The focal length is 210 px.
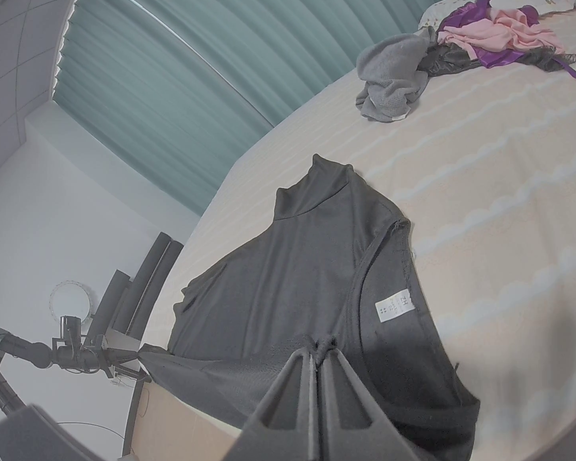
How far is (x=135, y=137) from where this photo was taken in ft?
6.148

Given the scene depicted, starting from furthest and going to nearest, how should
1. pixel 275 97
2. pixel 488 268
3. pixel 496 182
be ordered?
pixel 275 97, pixel 496 182, pixel 488 268

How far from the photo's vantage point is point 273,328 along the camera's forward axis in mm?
238

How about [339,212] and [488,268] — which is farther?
[339,212]

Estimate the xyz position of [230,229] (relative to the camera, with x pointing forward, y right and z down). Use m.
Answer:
(0.607, -0.170, -0.003)

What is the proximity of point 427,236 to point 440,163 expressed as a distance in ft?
0.346

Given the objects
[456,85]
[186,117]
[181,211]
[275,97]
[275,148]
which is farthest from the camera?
[181,211]

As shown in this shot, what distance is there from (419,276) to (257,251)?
287 mm

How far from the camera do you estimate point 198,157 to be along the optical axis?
6.745 ft

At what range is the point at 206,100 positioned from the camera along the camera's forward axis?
159.4 centimetres

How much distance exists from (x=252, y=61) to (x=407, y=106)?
151.6 centimetres

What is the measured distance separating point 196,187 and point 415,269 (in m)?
2.595

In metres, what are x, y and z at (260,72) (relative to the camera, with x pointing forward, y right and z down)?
(1.351, -0.238, -1.199)

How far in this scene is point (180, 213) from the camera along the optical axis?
8.118 feet

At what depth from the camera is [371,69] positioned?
0.330 meters

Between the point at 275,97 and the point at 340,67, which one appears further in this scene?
the point at 275,97

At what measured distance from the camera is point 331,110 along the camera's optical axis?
641 millimetres

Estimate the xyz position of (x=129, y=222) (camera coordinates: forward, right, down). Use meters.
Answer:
(2.008, -1.776, -0.112)

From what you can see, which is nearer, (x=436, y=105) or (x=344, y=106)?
(x=436, y=105)

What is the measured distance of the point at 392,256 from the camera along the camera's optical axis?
18.2cm

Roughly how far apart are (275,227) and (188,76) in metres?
1.871

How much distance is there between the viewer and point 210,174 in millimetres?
2208

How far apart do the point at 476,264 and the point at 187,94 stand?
216.3cm
